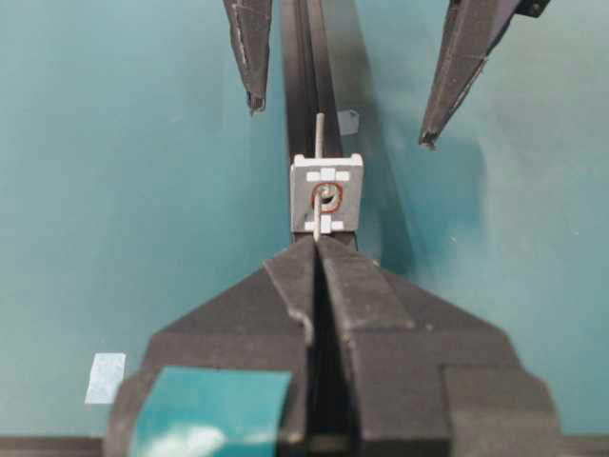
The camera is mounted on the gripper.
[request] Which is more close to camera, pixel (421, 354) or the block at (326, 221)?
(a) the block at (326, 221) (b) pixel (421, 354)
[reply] (b)
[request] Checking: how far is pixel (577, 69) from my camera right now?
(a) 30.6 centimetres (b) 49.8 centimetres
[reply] (a)
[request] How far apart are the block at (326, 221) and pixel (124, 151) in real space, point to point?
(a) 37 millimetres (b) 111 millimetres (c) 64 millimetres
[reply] (b)
